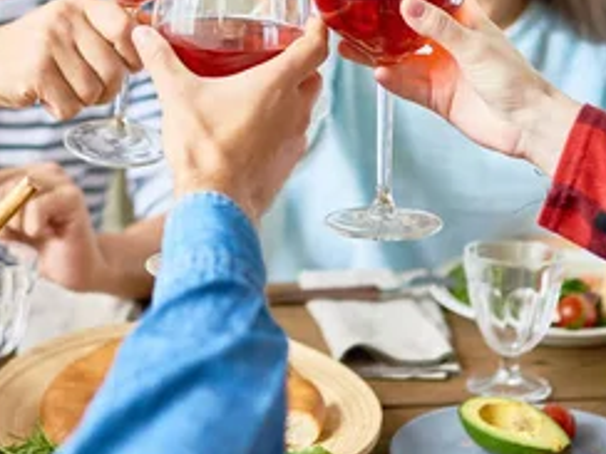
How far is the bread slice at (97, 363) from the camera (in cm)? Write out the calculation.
Edge pixels: (42, 393), (323, 397)
Physical size parallel to the image plane ~ 28.7 cm
Size in the image = sqrt((323 - 42)**2 + (397 - 393)**2) = 281 px
Focal length ~ 1440 px
Depth = focal length * physical size / size in the image = 1440 * 28.7 / 281 = 147.1 cm
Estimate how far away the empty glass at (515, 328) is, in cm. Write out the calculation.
Edge pixels: (513, 239), (513, 398)
Physical size parallel to the image plane ~ 17.6 cm
Size in the image = 398 - 239 = 159 px
Depth = focal length * physical size / size in the image = 1440 * 17.6 / 159 = 159.4 cm
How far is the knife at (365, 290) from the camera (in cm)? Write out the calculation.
Edge pixels: (266, 297), (443, 283)
Physical size parallel to the image plane ~ 23.3 cm
Size in the image = sqrt((443 - 266)**2 + (297 - 283)**2) = 178 px
Depth = focal length * physical size / size in the image = 1440 * 23.3 / 178 = 188.5 cm
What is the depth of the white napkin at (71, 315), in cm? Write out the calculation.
Edge pixels: (28, 313), (137, 313)
Physical size parallel to the image plane ~ 14.0 cm
Size in the image = 137 - 28 = 109 px
Depth = focal length * physical size / size in the image = 1440 * 14.0 / 109 = 185.0 cm
